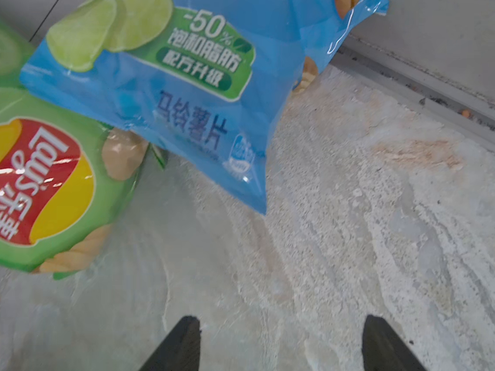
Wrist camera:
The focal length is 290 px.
Quick one: fingertip distance to the blue lime bag at [184, 53]?

Roughly 4.8 inches

